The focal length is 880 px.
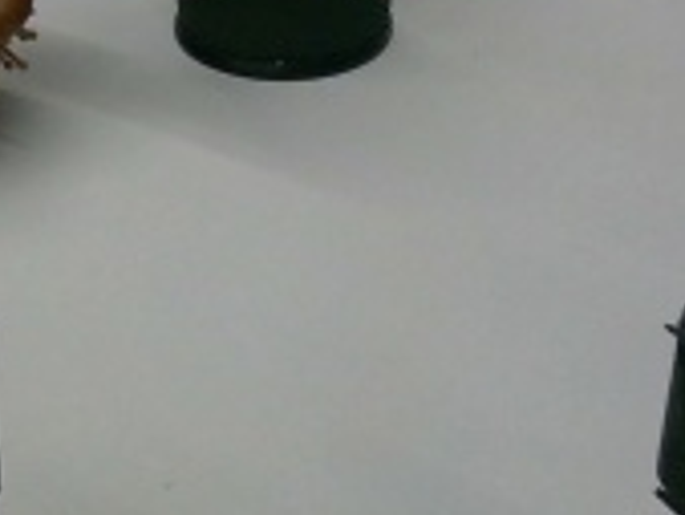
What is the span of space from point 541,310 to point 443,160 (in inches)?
2.73

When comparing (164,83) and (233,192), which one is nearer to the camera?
(233,192)

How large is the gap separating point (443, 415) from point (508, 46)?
18.3 cm

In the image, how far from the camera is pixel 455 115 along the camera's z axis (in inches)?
11.87

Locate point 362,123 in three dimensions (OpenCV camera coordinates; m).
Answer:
(0.006, -0.044, 0.296)

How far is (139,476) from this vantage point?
0.184 meters

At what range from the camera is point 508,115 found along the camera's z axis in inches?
11.92

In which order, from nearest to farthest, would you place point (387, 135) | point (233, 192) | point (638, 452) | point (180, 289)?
point (638, 452) < point (180, 289) < point (233, 192) < point (387, 135)

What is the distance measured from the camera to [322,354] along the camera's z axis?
215 mm

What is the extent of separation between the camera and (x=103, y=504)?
0.585 ft

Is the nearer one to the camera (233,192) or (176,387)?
(176,387)

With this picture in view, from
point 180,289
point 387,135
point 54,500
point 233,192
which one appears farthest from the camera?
point 387,135

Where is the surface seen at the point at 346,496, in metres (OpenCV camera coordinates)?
(0.000, 0.050, 0.185)

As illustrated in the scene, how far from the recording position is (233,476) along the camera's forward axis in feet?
0.612

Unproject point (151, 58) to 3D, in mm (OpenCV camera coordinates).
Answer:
(-71, -73, 324)

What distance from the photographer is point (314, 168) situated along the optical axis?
0.275 metres

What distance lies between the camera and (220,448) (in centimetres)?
19.2

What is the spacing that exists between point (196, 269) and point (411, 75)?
127mm

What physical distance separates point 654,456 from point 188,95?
0.623ft

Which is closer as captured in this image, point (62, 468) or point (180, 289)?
point (62, 468)

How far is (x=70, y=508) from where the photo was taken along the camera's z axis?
0.177m

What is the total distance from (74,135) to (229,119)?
51 millimetres

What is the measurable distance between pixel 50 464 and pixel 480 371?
4.02 inches
